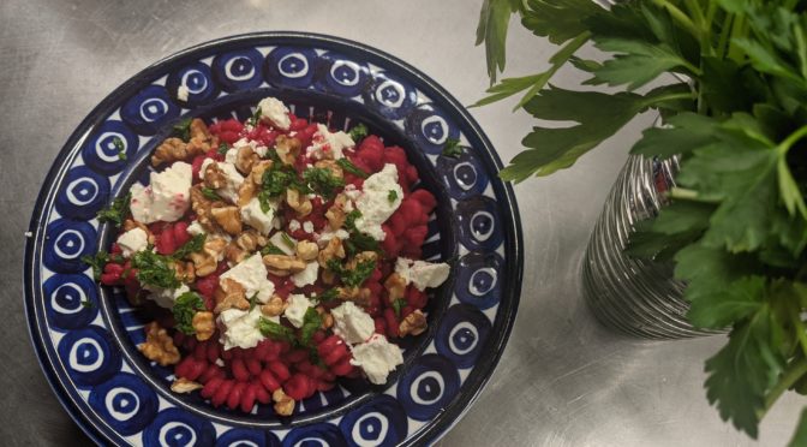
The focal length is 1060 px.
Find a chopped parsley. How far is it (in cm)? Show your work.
Location: (155, 269)
Endpoints: (132, 256), (179, 285)
Apparent span = sqrt((179 - 132)**2 + (285 - 256)**2) = 55 px
Actual span ~ 2.8 cm
Distance = focal length * actual span / apparent span = 1060 * 2.8 / 55 = 54.0 cm
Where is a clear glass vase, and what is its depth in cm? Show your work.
Location: (628, 275)
Endpoints: (631, 155), (640, 335)
Apparent span = sqrt((640 - 631)**2 + (335 - 155)**2) = 180 px
Actual span ~ 9.1 cm
Distance = focal length * actual span / apparent span = 1060 * 9.1 / 180 = 53.6 cm
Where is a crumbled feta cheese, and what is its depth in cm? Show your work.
Location: (378, 201)
Endpoints: (368, 233), (390, 165)
Apparent span = sqrt((390 - 368)**2 + (233 - 165)**2) = 71 px
Actual span ~ 3.8 cm
Distance = focal length * actual span / apparent span = 1060 * 3.8 / 71 = 56.7 cm
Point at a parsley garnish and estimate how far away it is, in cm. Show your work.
Location: (354, 273)
Endpoints: (328, 268), (371, 272)
Apparent span = sqrt((371 - 328)**2 + (272 - 268)**2) = 43 px
Actual span ~ 2.2 cm
Distance = focal length * actual span / apparent span = 1060 * 2.2 / 43 = 54.2 cm
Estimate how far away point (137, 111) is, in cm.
57.1
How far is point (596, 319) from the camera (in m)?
0.62
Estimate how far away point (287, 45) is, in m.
0.58
